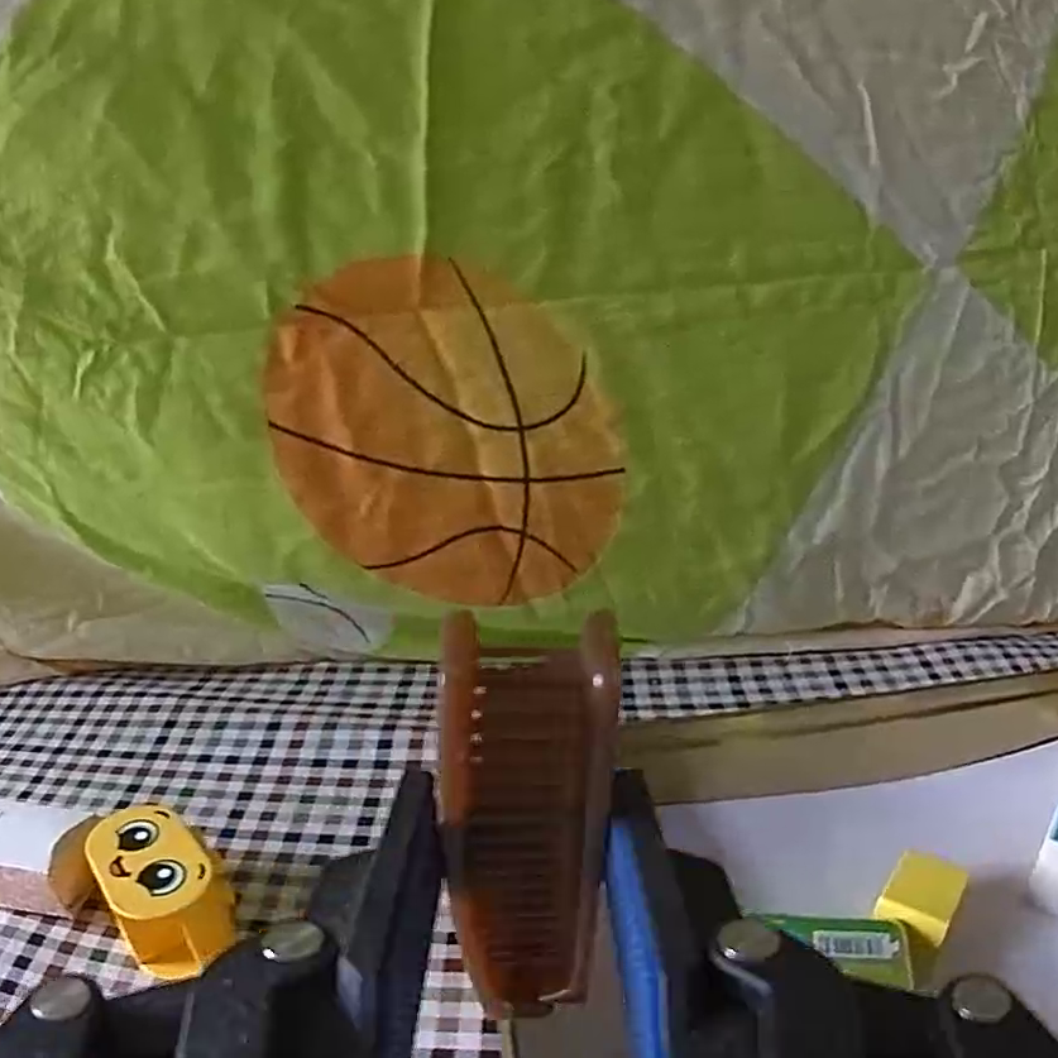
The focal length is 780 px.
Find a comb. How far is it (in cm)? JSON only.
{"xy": [525, 824], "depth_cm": 10.5}
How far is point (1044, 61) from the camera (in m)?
0.27
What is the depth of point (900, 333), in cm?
32.5
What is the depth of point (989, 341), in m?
0.33
